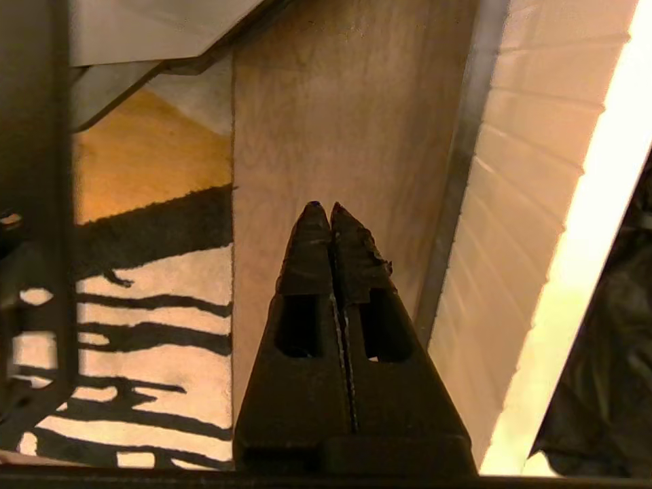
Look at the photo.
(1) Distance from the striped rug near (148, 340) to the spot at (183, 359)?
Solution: 6.3 centimeters.
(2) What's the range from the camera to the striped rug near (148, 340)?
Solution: 67.6 centimeters.
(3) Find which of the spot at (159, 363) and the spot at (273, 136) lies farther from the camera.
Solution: The spot at (159, 363).
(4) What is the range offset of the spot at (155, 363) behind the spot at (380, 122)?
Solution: 14.3 centimeters.
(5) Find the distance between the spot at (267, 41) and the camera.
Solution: 51.8 centimeters.
